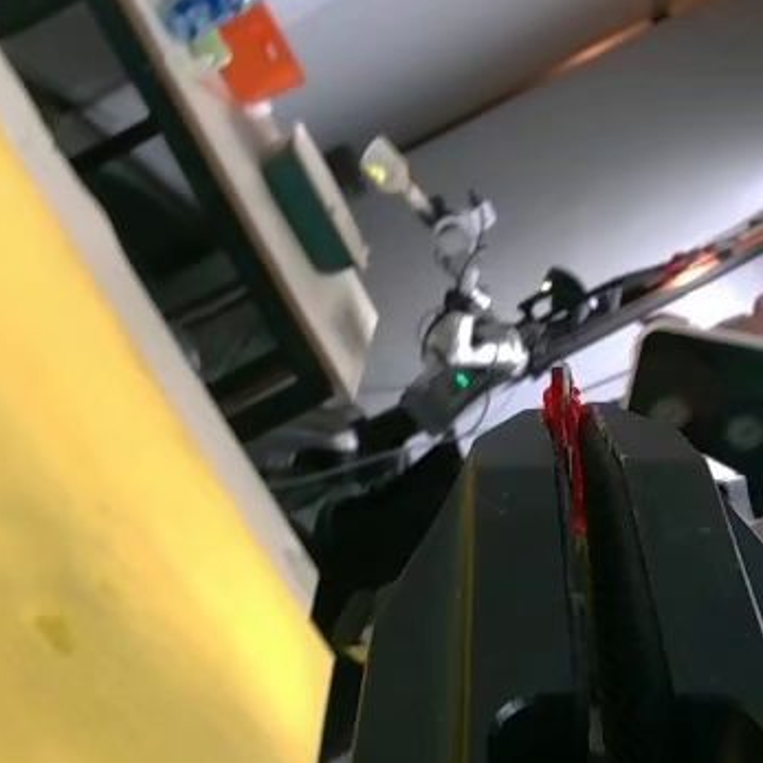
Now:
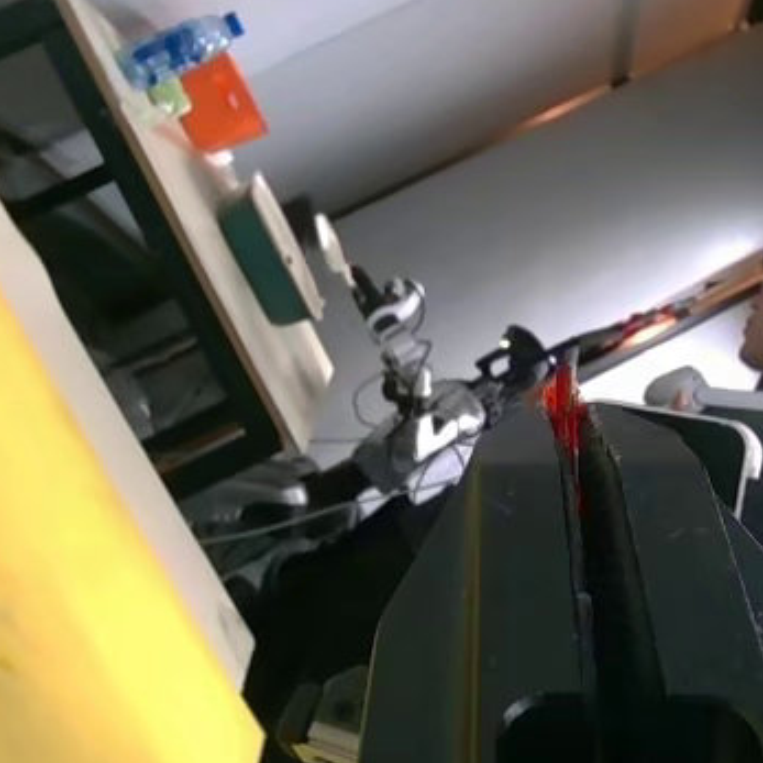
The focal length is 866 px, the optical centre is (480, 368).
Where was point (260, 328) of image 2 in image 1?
[307, 277]
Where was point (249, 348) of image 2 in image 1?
[298, 297]
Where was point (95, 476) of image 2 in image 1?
[169, 418]
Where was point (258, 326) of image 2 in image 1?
[305, 275]
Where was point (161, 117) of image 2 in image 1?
[203, 70]
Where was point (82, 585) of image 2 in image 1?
[165, 518]
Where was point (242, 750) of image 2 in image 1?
[314, 673]
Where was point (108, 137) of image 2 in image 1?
[153, 92]
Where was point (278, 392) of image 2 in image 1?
[327, 339]
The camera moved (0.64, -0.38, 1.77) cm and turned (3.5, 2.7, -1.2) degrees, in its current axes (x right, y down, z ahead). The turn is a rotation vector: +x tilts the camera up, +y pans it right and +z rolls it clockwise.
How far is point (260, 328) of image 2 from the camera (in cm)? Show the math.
Match in image 1: (307, 277)
Lens distortion: small
Corrected for the turn = (307, 277) rotated by (-3.5, -2.7, 1.2) degrees = (266, 325)
Disparity in x = 266 - 260 = 6 px, too small to triangulate
Depth by eye ≈ 140.6 cm
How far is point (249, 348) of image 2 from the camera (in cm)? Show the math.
Match in image 1: (298, 297)
Lens distortion: small
Corrected for the turn = (298, 297) rotated by (-3.5, -2.7, 1.2) degrees = (257, 345)
Disparity in x = 257 - 249 = 8 px, too small to triangulate
Depth by eye ≈ 123.6 cm
